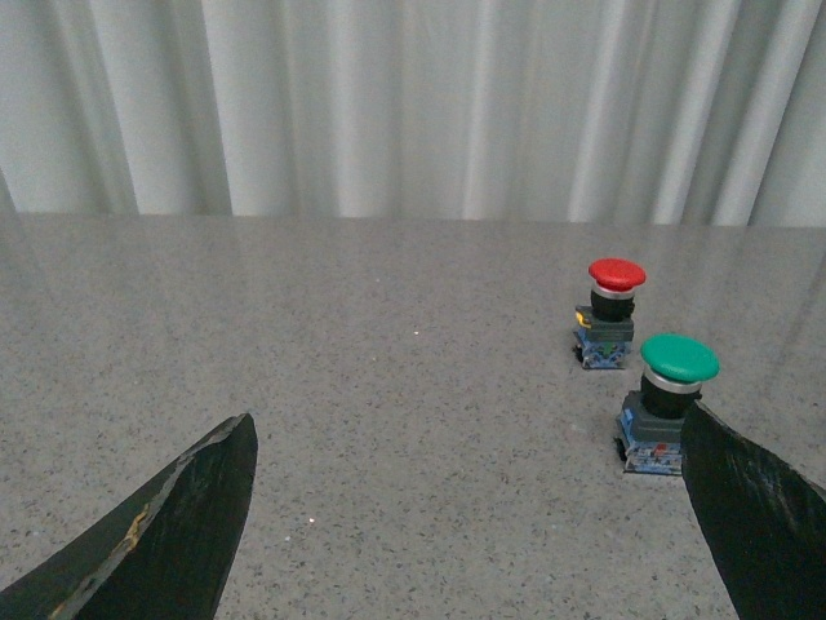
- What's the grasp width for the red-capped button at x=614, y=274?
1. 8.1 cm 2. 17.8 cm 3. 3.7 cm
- 3.
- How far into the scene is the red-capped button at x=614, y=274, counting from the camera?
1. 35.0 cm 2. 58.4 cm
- 1.
